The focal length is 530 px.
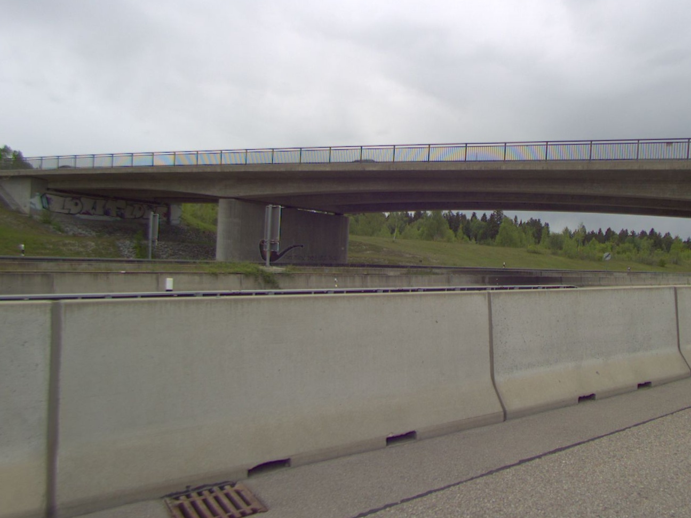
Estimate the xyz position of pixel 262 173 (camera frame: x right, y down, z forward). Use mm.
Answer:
(-6219, -6311, 41391)

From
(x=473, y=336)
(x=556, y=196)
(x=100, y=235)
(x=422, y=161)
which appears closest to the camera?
(x=473, y=336)

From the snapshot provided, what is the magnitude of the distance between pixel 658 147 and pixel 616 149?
7.04 ft

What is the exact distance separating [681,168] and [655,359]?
25.1m

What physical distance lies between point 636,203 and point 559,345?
3342 centimetres

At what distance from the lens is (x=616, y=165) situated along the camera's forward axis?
27773 mm

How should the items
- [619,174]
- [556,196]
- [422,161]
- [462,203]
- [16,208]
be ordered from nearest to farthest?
[619,174] < [422,161] < [556,196] < [462,203] < [16,208]

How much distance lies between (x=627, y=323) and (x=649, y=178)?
89.7 ft

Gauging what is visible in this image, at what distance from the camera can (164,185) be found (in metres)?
48.4

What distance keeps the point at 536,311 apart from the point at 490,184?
29578 millimetres

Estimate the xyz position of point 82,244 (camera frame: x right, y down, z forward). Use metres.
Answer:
(-21.24, -1.17, 46.18)

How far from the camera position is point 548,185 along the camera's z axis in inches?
1244

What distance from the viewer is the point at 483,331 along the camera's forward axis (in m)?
4.87

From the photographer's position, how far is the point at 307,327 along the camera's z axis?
13.3 feet

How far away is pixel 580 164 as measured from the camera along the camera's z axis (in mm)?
28756

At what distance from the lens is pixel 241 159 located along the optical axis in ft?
136

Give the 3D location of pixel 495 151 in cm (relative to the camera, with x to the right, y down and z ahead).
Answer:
(922, -638, 3143)

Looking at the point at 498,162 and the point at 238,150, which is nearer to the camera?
the point at 498,162

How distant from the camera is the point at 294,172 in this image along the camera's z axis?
39492 millimetres

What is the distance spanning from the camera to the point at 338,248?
51.0 metres

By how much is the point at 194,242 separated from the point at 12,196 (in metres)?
19.3

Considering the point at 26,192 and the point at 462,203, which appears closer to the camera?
the point at 462,203
